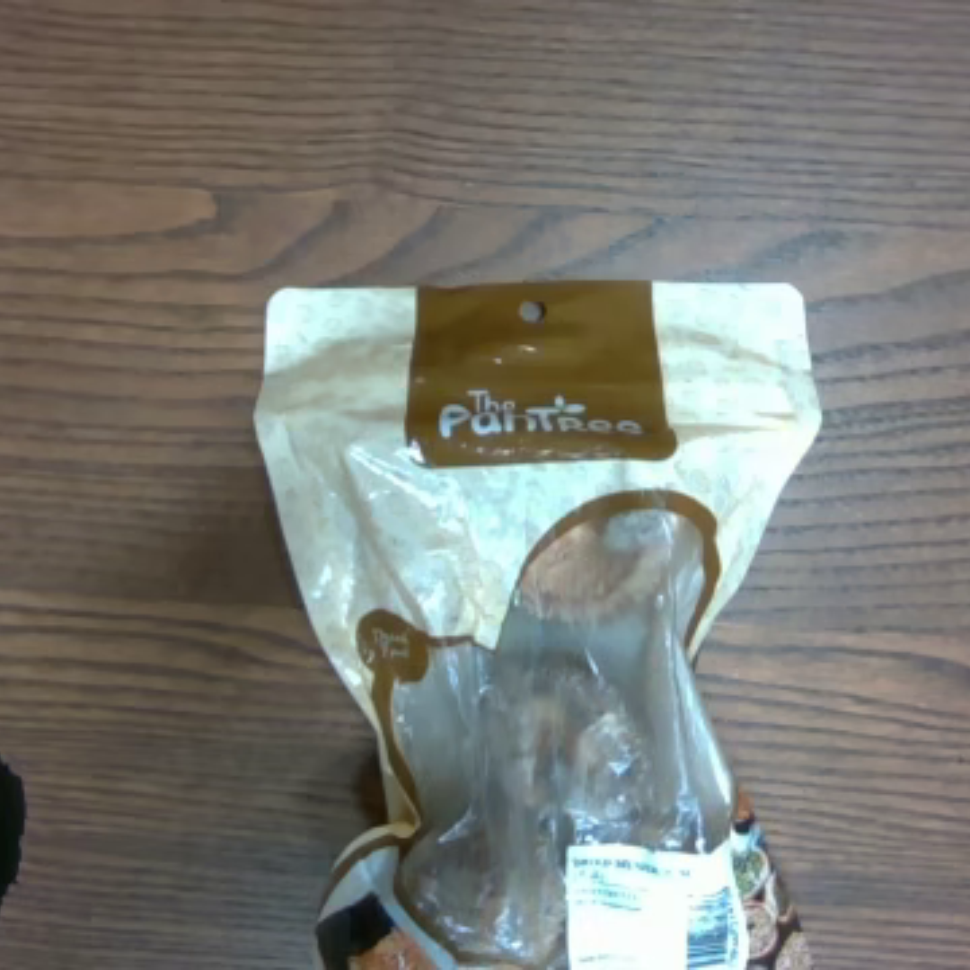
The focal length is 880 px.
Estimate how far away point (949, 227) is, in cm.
25.8
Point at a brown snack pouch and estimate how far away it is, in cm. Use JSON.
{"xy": [537, 440], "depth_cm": 22.7}
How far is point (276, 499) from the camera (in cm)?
24.1
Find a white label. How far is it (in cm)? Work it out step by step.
Position in the image: (656, 906)
Endpoints: (569, 908), (739, 908)
Size in the image = 739 − 569 = 170 px
Physical size ≈ 4.5 cm
Distance from the camera = focal length × physical size / size in the image = 880 × 4.5 / 170 = 23.3 cm
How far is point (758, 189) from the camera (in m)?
0.259
